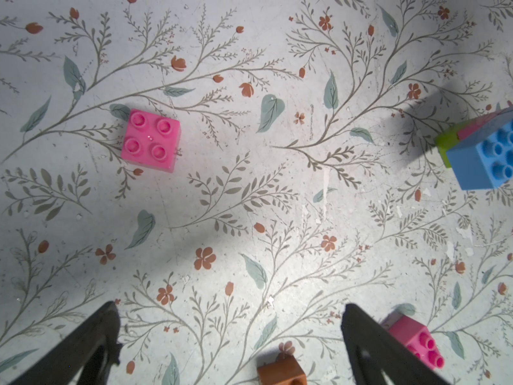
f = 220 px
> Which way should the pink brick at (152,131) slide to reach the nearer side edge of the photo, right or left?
Left
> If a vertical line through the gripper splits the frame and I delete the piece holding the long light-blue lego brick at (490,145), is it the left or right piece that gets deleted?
Right
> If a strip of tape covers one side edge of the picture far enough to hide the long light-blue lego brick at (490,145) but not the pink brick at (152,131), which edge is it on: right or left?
Right
